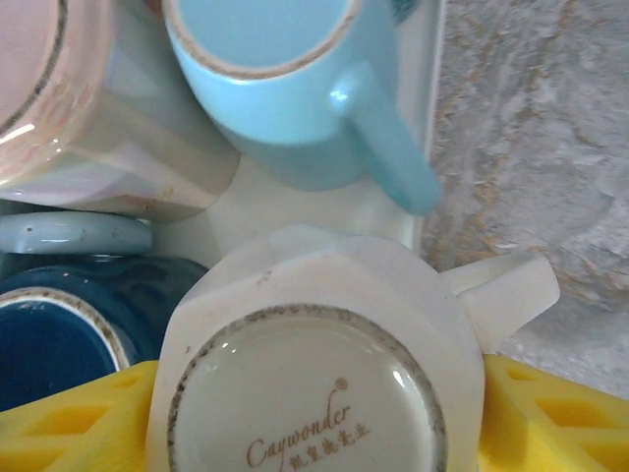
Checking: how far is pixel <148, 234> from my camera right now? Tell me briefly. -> Close to 0.183 m.
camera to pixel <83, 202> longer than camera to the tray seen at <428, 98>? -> no
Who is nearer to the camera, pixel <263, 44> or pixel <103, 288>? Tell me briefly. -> Pixel <263, 44> sits closer.
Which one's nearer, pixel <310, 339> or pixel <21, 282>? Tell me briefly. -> It's pixel <310, 339>.
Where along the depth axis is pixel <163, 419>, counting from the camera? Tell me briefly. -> Its depth is about 0.068 m.
